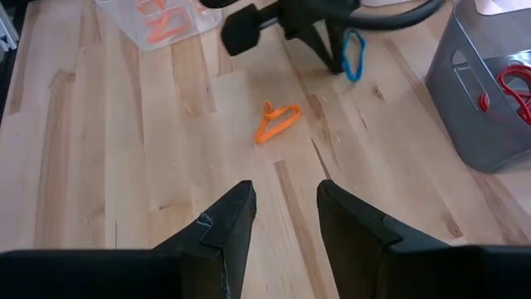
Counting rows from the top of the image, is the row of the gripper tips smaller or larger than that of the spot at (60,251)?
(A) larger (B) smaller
(B) smaller
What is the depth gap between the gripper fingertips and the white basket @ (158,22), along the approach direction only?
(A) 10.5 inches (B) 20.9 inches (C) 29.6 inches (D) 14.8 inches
(A) 10.5 inches
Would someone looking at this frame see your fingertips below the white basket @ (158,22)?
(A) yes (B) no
(A) yes
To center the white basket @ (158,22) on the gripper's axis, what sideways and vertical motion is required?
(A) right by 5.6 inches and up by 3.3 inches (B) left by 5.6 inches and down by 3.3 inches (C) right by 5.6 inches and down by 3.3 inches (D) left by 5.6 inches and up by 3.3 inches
(D) left by 5.6 inches and up by 3.3 inches
